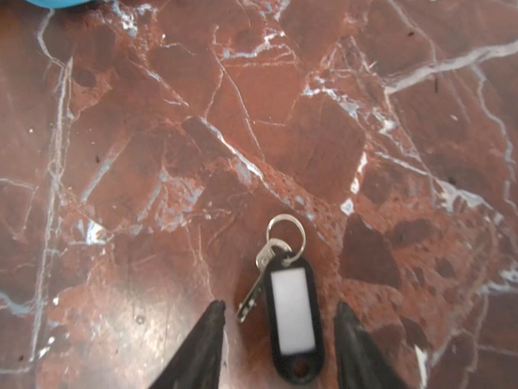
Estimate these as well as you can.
camera range to the small key seen at (266,254): 10.9 cm
side offset from the fingertips to the black-fob key seen at (290,287): 0.8 cm to the right
side shift to align with the small key seen at (266,254): 0.3 cm to the left
the black-fob key seen at (290,287) depth along approach from the fingertips: 1.1 cm
